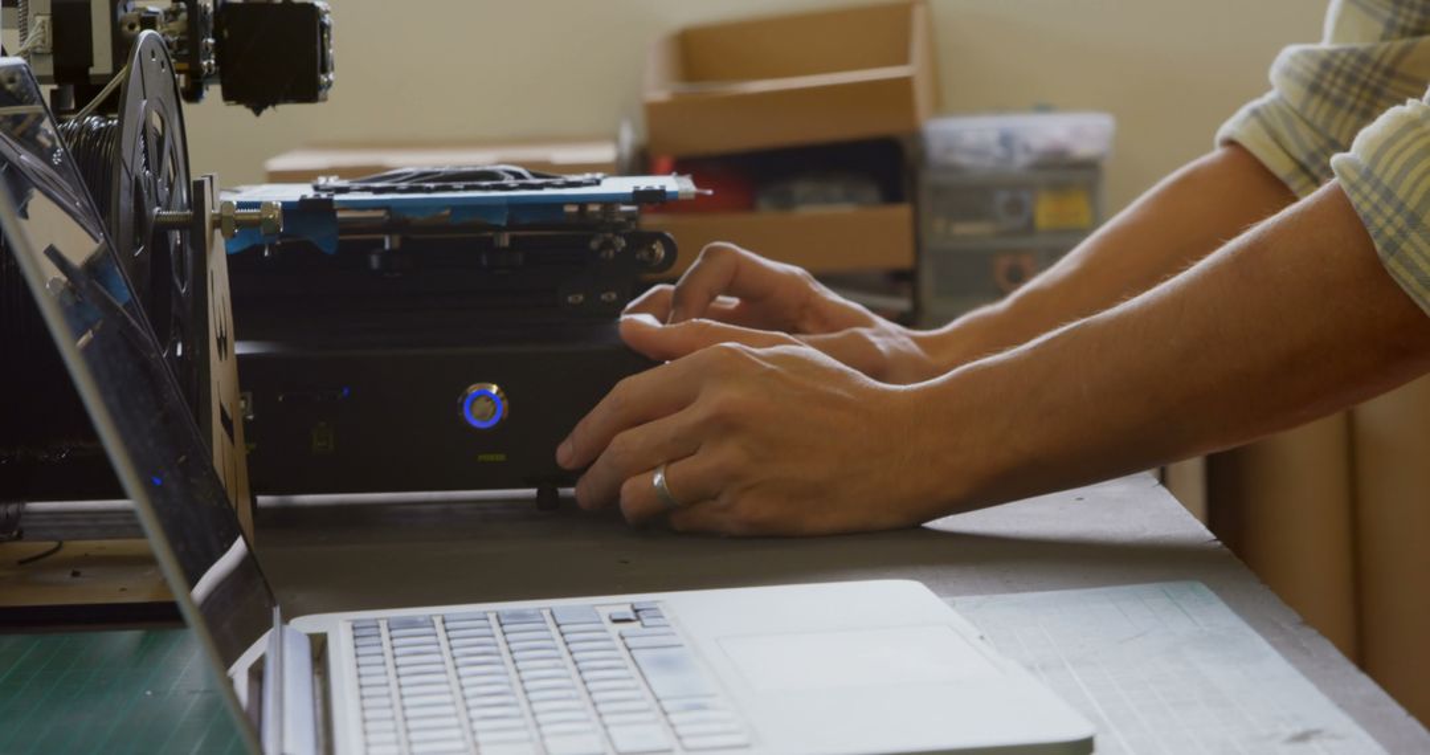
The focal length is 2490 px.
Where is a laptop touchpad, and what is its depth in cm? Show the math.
Location: (858, 658)
Edge pixels: (732, 658), (987, 658)
Size in the image = 987 - 732 = 255 px
Physical size: about 8.0 cm
Distance = focal length * physical size / size in the image = 2490 * 8.0 / 255 = 78.1 cm
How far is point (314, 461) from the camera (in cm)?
99.9
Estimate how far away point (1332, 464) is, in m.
1.122
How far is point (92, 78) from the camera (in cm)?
99.2
